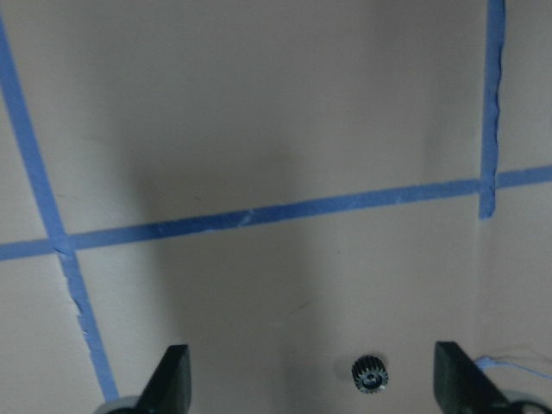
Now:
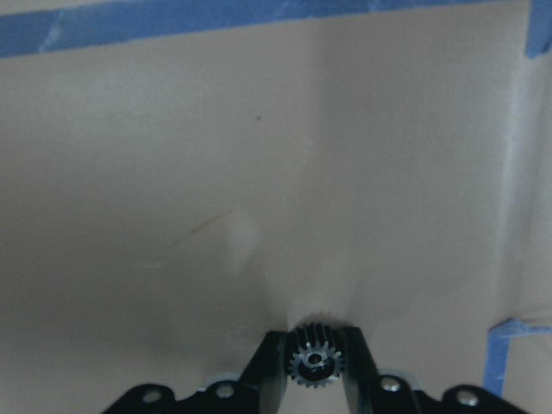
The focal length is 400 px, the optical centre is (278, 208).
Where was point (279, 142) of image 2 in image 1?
[348, 263]
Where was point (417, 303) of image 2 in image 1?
[424, 346]
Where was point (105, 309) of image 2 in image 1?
[251, 347]
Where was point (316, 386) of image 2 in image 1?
[371, 393]
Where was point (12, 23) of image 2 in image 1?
[228, 215]
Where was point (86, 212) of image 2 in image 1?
[249, 297]
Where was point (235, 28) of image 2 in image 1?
[330, 214]
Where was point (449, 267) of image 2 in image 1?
[442, 327]
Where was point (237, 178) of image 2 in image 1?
[326, 280]
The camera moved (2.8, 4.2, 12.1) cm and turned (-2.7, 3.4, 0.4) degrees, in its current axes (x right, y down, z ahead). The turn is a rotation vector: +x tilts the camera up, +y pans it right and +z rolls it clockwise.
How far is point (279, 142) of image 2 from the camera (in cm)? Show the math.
Same point in image 1: (348, 263)
Lens distortion: small
Without the rotation = (348, 263) rotated by (2.7, -3.4, -0.4) degrees = (324, 243)
Disparity in y = 243 - 142 = 101 px
Pixels from centre = 243 - 208 = 35 px
Depth = (focal length · move down - pixels from centre · move ahead) / disparity = (400 · 4.2 - 35 · 12.1) / 101 = (1680 - 423.5) / 101 = 1256.5 / 101 = 12.4 cm
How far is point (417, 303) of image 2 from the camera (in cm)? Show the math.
Same point in image 1: (424, 346)
Lens distortion: small
Without the rotation = (424, 346) rotated by (2.7, -3.4, -0.4) degrees = (397, 322)
Disparity in x = 397 - 417 = -20 px
Pixels from centre = 397 - 278 = 119 px
Depth = (focal length · move right - pixels from centre · move ahead) / disparity = (400 · 2.8 - 119 · 12.1) / (-20) = (1120 - 1439.9) / (-20) = -319.9 / (-20) = 16.0 cm
